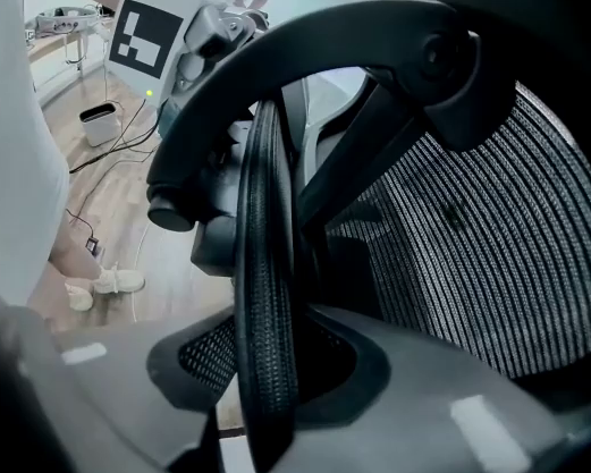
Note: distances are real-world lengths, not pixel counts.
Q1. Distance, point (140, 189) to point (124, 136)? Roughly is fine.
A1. approx. 24in

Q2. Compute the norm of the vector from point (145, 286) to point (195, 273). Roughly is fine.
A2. approx. 11in

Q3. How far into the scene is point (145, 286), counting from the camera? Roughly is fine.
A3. approx. 28in

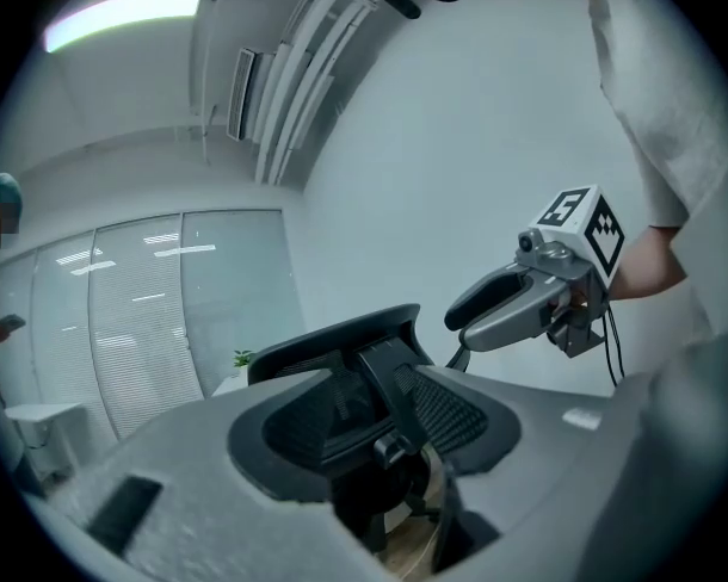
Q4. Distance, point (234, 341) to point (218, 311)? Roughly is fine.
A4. approx. 13in

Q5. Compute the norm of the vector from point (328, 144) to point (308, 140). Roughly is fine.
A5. approx. 29in

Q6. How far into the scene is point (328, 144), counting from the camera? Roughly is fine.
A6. approx. 60in

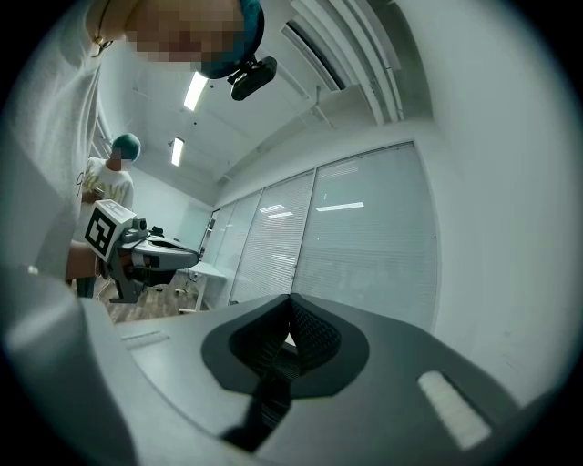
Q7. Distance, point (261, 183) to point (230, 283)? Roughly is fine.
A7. approx. 77in

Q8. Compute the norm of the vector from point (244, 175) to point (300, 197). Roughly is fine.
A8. approx. 101in

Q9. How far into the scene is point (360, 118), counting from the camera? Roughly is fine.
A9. approx. 61in

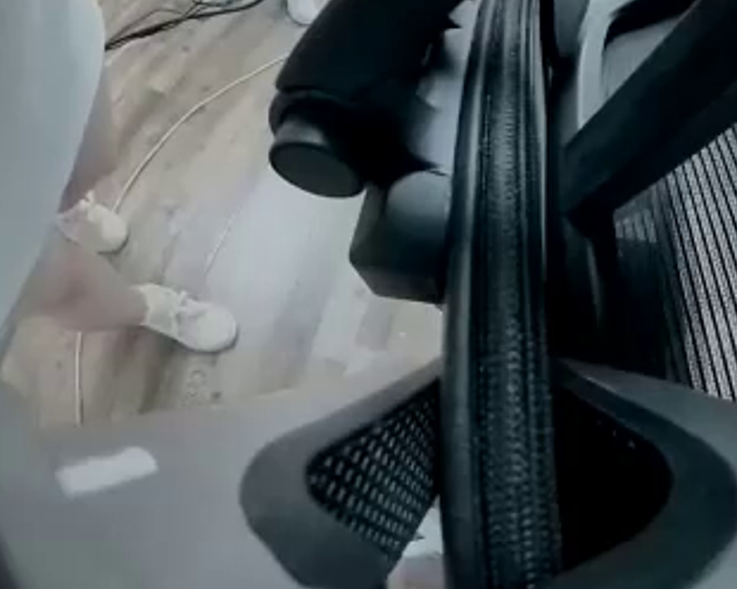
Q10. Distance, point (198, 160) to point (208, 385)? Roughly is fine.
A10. approx. 25in

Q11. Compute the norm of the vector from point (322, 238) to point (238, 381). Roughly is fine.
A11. approx. 17in

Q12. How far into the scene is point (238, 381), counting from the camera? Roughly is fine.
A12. approx. 39in

